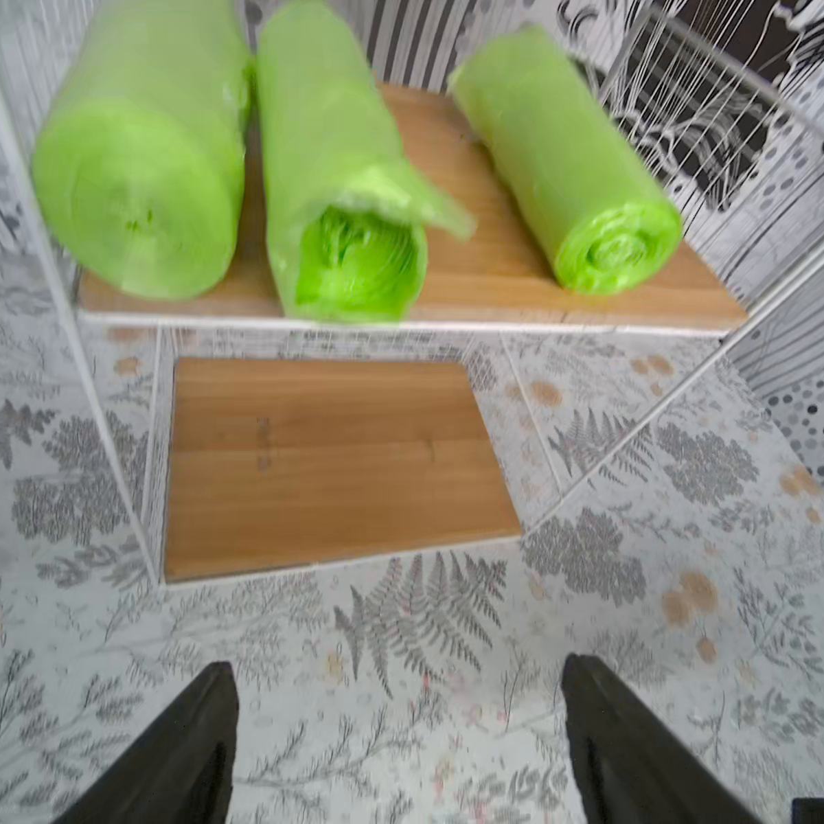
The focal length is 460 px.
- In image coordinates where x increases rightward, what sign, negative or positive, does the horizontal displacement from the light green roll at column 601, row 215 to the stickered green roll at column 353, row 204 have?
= negative
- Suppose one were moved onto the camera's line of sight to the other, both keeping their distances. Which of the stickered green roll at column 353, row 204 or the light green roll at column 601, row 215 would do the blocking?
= the stickered green roll
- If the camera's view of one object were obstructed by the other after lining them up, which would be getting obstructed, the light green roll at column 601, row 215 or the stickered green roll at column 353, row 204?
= the light green roll
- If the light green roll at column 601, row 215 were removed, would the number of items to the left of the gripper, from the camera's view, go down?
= no
